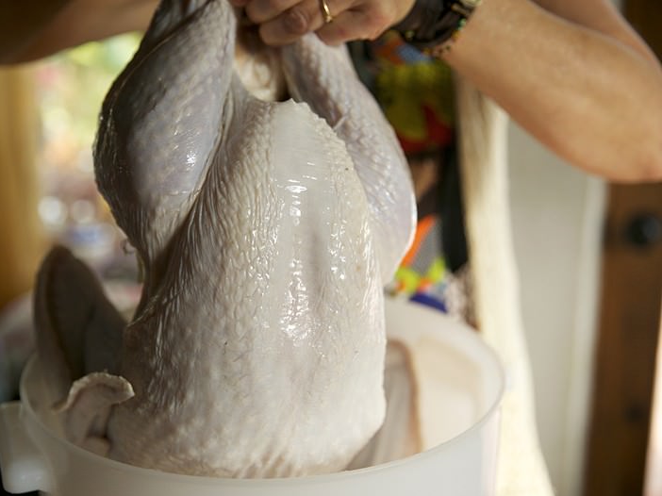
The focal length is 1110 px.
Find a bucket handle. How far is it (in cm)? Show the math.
Pixel: (18, 452)
Endpoints: (2, 404), (31, 491)
Size in pixels = √((31 - 2)² + (491 - 404)²) = 92 px
True size ≈ 6.7 cm
Depth = focal length × true size / size in pixels = 1110 × 6.7 / 92 = 80.8 cm
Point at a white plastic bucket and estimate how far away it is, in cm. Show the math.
Pixel: (408, 478)
Endpoints: (1, 471), (495, 418)
Size in pixels = √((495 - 1)² + (471 - 418)²) = 497 px
True size ≈ 35.9 cm
Depth = focal length × true size / size in pixels = 1110 × 35.9 / 497 = 80.2 cm
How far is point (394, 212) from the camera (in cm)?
87.0
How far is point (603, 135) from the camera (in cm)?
103.6
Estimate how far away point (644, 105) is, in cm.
101.8
